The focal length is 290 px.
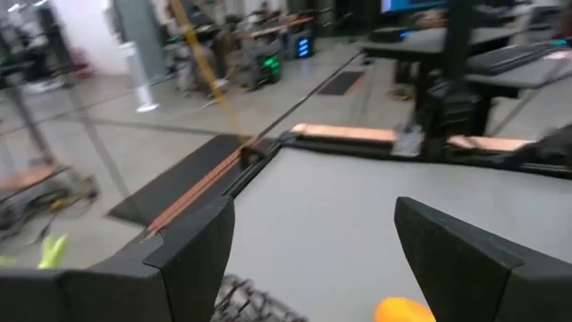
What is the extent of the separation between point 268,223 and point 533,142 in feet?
1.74

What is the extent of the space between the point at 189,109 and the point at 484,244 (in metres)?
4.34

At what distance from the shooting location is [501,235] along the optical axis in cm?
42.9

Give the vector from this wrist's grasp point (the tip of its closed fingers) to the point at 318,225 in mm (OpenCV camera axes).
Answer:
(41, 85, 377)

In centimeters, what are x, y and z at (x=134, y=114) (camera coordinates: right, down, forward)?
(-218.7, -69.6, 409.7)

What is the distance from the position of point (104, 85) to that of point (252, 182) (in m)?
6.05

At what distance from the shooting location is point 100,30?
517.0cm

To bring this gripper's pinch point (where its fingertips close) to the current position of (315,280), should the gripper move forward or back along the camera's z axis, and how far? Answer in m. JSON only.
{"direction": "forward", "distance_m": 0.281}

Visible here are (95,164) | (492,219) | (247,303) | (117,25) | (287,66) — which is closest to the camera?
(247,303)

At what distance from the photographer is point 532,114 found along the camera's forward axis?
9.013 feet

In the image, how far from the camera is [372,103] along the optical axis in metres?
3.56

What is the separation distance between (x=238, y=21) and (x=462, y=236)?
533.3cm

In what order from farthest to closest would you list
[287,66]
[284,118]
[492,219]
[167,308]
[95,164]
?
[287,66], [284,118], [95,164], [492,219], [167,308]

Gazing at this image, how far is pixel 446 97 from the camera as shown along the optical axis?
1.820ft

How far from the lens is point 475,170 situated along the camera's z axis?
58.5cm

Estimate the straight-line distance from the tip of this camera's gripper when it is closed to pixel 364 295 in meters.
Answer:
0.30

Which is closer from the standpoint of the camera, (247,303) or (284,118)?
(247,303)

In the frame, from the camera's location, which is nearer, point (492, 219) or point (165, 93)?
point (492, 219)

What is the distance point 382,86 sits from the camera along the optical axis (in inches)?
162.20

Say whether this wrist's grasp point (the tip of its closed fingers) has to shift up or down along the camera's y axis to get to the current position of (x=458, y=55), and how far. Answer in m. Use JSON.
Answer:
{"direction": "up", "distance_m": 0.220}

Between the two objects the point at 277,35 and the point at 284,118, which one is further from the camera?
the point at 277,35

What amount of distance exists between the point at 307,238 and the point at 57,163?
290.6 centimetres

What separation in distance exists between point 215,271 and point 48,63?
626.6cm

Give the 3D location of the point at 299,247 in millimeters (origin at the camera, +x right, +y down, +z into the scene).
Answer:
(18, 128, 447)

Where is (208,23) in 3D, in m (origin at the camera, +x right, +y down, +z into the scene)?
(-1.190, -2.096, 4.308)

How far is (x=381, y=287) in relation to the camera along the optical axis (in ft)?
1.22

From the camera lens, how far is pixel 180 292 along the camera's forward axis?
0.07 m
